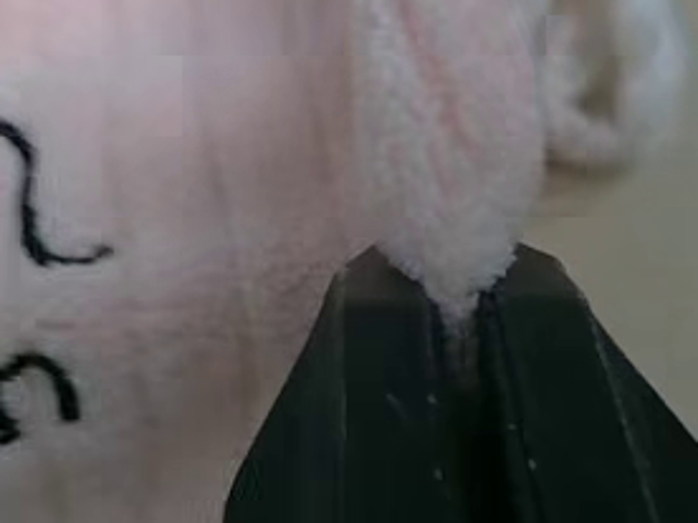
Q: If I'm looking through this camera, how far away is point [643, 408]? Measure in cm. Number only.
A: 7.0
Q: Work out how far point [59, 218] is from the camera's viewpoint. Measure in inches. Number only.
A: 4.3
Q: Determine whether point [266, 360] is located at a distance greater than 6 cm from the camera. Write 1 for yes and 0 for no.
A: 1
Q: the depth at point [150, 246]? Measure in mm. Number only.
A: 105
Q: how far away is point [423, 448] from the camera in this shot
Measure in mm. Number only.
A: 66
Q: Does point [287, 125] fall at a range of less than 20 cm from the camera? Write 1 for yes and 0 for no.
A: 1
